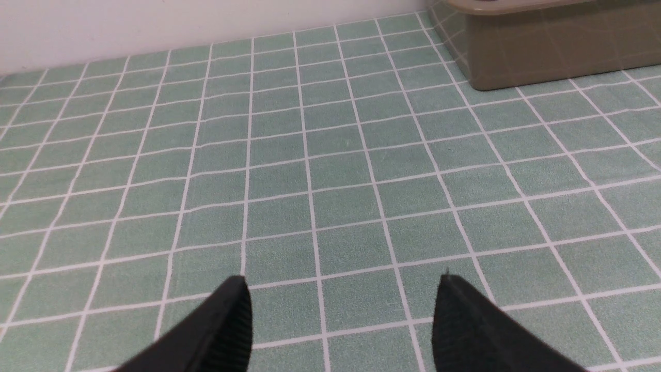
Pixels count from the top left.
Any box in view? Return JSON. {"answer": true}
